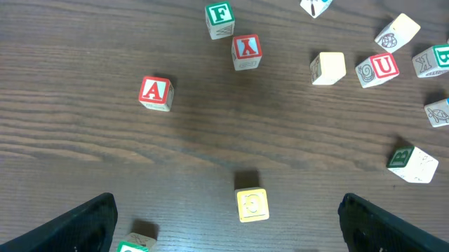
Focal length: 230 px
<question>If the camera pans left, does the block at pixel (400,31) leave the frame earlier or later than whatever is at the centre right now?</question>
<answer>Earlier.</answer>
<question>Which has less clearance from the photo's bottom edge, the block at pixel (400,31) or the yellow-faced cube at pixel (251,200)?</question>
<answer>The yellow-faced cube.</answer>
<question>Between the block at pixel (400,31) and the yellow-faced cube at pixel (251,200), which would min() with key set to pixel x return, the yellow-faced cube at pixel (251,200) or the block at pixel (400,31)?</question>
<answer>The yellow-faced cube.</answer>
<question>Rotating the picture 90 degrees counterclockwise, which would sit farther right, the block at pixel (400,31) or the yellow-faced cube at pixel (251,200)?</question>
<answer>The yellow-faced cube.</answer>
